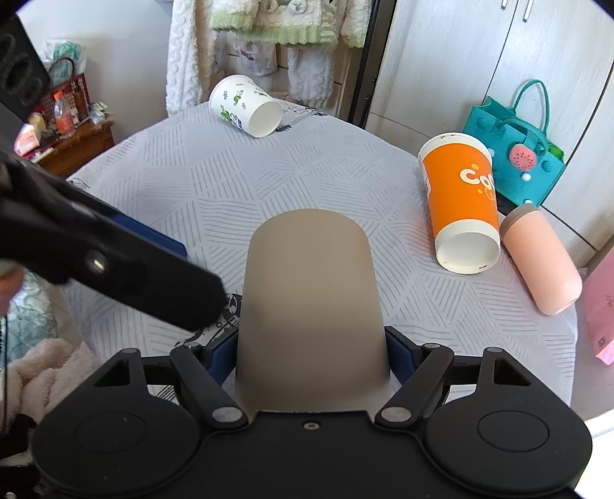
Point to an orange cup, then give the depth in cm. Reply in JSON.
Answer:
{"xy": [461, 207], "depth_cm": 21.3}

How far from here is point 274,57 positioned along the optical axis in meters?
1.005

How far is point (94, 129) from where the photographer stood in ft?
2.230

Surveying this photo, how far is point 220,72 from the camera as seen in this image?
45.52 inches

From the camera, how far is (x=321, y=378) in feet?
0.305

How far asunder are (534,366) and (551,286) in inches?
3.12

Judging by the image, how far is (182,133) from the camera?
321 mm

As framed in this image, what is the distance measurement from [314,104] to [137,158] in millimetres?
894

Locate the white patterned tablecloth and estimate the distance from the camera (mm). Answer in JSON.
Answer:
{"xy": [230, 184], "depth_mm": 266}

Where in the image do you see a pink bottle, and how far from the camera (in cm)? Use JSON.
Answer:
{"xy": [541, 261], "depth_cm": 21.5}

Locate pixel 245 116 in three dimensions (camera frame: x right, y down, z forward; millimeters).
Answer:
(-75, -177, 296)

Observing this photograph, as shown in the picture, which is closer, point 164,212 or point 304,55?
point 164,212

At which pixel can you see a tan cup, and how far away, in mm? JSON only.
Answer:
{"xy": [312, 303], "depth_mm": 109}

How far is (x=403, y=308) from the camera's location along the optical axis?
0.207 meters

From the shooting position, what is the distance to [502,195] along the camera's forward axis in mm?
661

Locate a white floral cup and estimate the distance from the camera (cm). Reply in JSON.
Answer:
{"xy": [246, 106], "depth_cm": 29.1}

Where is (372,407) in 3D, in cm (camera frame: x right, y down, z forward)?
(2.3, 5.0, 9.3)

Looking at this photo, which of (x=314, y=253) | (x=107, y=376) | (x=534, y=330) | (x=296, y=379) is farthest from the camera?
(x=534, y=330)

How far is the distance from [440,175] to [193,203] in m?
0.236

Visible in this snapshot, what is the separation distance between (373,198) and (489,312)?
0.162 meters

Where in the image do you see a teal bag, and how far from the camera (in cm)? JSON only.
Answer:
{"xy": [514, 154], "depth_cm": 54.1}

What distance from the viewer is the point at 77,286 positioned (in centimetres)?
17.3

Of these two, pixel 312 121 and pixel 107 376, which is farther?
pixel 312 121
